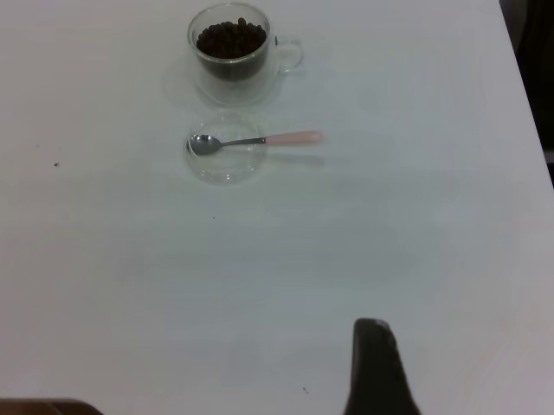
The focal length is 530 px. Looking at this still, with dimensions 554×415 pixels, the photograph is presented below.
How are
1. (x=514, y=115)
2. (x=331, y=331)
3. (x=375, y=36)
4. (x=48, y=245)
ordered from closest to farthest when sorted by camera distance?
1. (x=331, y=331)
2. (x=48, y=245)
3. (x=514, y=115)
4. (x=375, y=36)

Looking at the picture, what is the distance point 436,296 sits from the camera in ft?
1.543

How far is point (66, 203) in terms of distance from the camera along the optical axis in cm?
52.9

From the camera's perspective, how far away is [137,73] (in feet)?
1.992

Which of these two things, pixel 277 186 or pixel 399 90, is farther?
pixel 399 90

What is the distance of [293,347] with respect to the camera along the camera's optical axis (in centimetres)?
45.4

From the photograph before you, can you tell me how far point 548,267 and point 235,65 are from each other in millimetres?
352

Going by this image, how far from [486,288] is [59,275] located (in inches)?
15.33

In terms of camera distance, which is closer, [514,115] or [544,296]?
[544,296]

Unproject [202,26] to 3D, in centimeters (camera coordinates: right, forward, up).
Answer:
(-7.4, 55.6, 19.5)

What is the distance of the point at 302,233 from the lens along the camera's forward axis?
1.657 ft

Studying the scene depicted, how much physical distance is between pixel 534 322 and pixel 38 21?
25.21 inches

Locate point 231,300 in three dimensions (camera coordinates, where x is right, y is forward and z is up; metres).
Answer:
(-0.037, 0.476, -0.080)

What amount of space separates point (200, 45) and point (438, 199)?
0.943 ft

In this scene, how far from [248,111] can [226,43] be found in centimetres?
7.4

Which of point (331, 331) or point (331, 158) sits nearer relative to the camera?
point (331, 331)

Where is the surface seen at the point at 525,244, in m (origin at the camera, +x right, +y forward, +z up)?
(0.234, 0.490, -0.030)

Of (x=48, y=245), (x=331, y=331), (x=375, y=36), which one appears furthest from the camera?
(x=375, y=36)

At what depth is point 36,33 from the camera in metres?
0.643

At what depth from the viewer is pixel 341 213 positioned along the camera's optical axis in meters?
0.514

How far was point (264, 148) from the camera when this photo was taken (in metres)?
0.553

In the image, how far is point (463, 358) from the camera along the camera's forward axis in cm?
44.4

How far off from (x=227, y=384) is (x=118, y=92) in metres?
0.346
